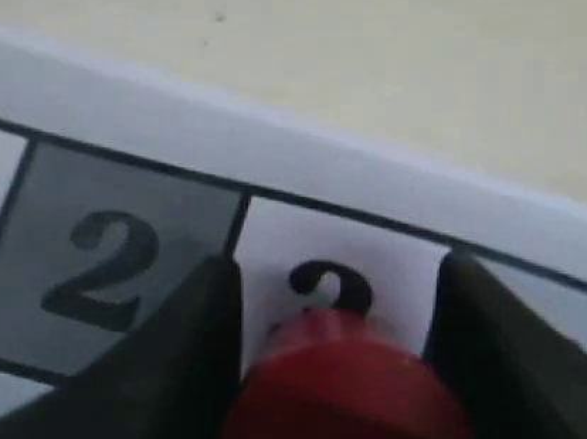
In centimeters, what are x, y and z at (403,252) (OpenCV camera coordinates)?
(2.3, 0.7, 15.0)

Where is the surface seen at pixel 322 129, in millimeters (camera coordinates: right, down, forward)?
(6, -20, 152)

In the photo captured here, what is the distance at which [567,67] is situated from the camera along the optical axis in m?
0.155

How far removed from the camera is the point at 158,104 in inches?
5.94

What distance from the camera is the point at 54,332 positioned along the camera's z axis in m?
0.146

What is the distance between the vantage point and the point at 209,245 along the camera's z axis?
14.9 centimetres

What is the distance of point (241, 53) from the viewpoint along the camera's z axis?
152 mm

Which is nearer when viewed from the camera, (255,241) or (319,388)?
(319,388)

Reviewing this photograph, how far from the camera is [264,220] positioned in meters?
0.149

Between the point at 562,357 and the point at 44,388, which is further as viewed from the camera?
the point at 44,388

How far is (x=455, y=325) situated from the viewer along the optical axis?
106mm

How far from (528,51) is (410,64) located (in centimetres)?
2.7

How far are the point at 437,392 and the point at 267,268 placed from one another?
60mm

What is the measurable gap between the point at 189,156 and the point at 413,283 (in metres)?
0.055

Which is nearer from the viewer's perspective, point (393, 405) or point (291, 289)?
point (393, 405)

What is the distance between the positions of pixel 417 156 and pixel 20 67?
0.088 metres

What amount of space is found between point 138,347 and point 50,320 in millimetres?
66

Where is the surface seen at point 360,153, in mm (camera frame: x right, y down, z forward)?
(15, -14, 151)

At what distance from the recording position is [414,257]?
15.0cm

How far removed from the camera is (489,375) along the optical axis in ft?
0.297

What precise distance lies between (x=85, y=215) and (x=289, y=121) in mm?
47
